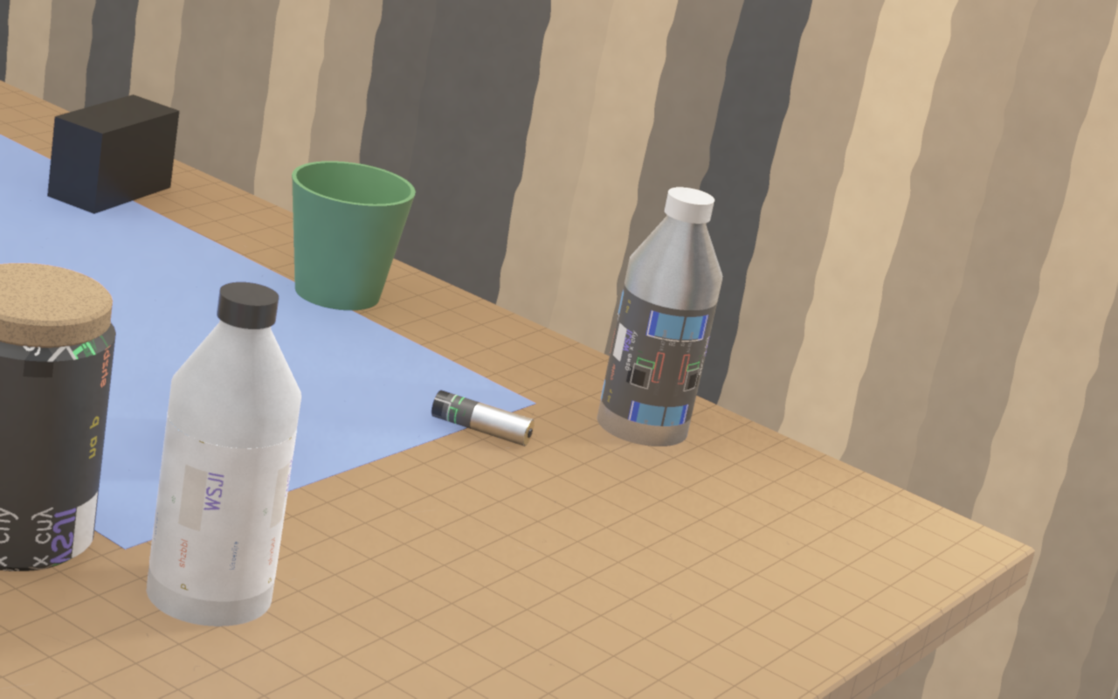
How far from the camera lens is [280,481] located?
3.703 feet

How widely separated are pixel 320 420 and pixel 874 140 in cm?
53.4

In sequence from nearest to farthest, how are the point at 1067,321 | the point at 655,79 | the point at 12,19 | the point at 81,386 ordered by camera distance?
1. the point at 81,386
2. the point at 1067,321
3. the point at 655,79
4. the point at 12,19

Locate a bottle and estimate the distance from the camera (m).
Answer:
[663,327], 1.410 m

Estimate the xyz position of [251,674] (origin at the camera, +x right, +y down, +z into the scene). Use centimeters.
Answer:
(-15.5, 16.4, 110.6)

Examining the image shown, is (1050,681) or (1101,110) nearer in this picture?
(1101,110)

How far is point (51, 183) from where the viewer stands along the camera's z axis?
165.4 cm

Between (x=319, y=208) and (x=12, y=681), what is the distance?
0.535 metres

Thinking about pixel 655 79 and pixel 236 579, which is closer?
pixel 236 579

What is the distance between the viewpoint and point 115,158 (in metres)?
1.644

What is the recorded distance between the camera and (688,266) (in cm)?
140.0

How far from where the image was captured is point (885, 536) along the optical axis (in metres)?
1.382

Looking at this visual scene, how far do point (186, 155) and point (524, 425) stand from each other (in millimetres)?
842

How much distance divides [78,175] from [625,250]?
18.36 inches

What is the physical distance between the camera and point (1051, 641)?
169.0 centimetres

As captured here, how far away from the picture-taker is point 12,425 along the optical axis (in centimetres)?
111.4

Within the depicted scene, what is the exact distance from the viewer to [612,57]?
181.2cm

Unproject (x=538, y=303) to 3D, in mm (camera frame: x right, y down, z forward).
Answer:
(-18, -40, 1914)
